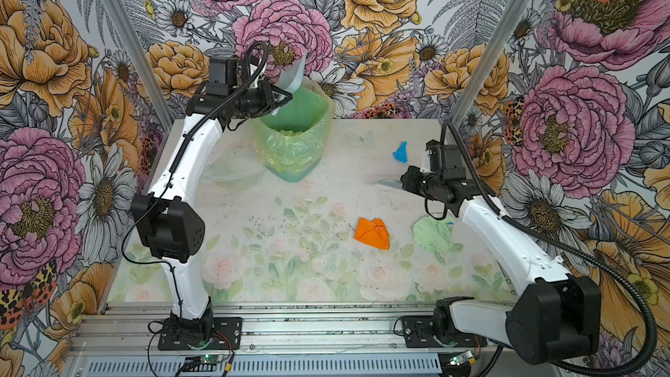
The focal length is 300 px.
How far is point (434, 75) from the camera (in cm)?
111.5
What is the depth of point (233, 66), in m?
0.642
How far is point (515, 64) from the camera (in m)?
0.937
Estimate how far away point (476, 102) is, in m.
1.139
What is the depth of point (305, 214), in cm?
97.2
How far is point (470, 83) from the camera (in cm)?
113.2
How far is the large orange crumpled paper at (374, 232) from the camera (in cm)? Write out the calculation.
True span: about 8.8 cm
Edge pixels: (370, 246), (378, 218)
Span in pixels = sqrt((378 - 370)^2 + (246 - 218)^2) = 29 px
Depth = focal length * true span / span in pixels = 300 * 8.8 / 29 = 91.0 cm
